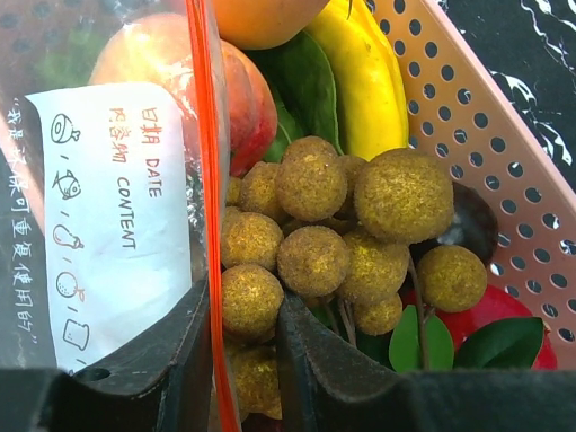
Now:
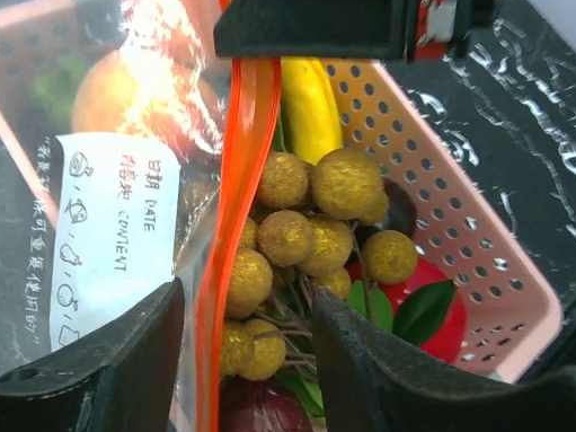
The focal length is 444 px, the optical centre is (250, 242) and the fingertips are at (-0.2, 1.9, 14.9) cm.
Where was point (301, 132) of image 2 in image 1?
[358, 126]
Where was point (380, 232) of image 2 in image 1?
[443, 248]
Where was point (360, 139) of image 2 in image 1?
[430, 133]
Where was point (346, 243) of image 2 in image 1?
[397, 268]
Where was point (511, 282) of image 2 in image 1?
out of view
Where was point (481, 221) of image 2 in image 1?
out of view
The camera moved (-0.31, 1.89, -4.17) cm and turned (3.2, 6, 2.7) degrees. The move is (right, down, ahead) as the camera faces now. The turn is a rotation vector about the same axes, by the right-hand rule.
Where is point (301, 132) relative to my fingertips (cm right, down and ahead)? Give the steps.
Match in image 1: (358, 126)
Lens distortion: small
With the camera's turn undone = (358, 126) rotated by (-3.2, -6, -2.7) degrees = (304, 150)
Shift in y = 150 − 132 = 18 px
Pixels from centre = 150 − 242 = -92 px
Depth = (focal length × move down − pixels from centre × move ahead) / shift = (444 × 1.89 − (-92) × (-4.17)) / 18 = (839.16 − 383.64) / 18 = 455.52 / 18 = 25.3 cm
Right of the camera = (x − centre x) × depth / focal length = (301 − 250) × 25.3 / 444 = 2.9 cm
Down from the camera = (y − centre y) × depth / focal length = (132 − 242) × 25.3 / 444 = -6.3 cm
Offset = (right, down, depth) − fingertips = (2.9, -6.3, 25.3) − (-0.2, 1.9, 14.9) = (3.1, -8.2, 10.4) cm
Between the fingers? no
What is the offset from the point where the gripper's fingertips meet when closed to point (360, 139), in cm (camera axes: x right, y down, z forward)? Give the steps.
Match in image 1: (430, 133)
Lens distortion: small
With the camera's turn undone = (430, 133) rotated by (-3.2, -6, -2.7) degrees = (372, 155)
Shift in y = 155 − 139 = 16 px
Pixels from centre = 155 − 242 = -87 px
Depth = (focal length × move down − pixels from centre × move ahead) / shift = (444 × 1.89 − (-87) × (-4.17)) / 16 = (839.16 − 362.79) / 16 = 476.37 / 16 = 29.8 cm
Right of the camera = (x − centre x) × depth / focal length = (360 − 250) × 29.8 / 444 = 7.4 cm
Down from the camera = (y − centre y) × depth / focal length = (139 − 242) × 29.8 / 444 = -6.9 cm
Offset = (right, down, depth) − fingertips = (7.4, -6.9, 29.8) − (-0.2, 1.9, 14.9) = (7.6, -8.8, 14.9) cm
Between the fingers? no
